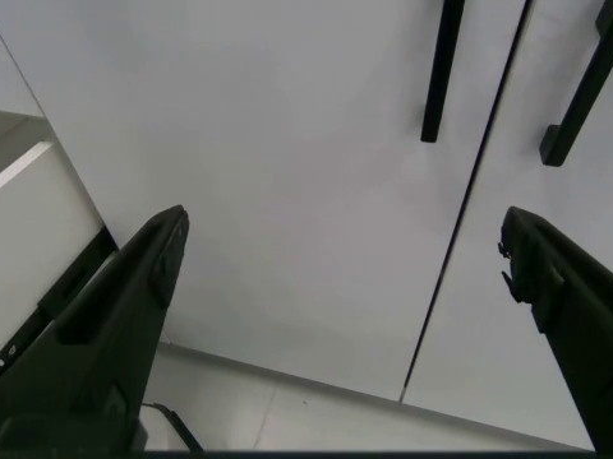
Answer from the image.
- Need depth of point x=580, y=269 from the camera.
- approx. 9.3 centimeters
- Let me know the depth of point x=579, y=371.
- approx. 8.7 centimeters
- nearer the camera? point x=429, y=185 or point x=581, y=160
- point x=581, y=160
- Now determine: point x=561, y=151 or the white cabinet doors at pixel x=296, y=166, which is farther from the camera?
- the white cabinet doors at pixel x=296, y=166
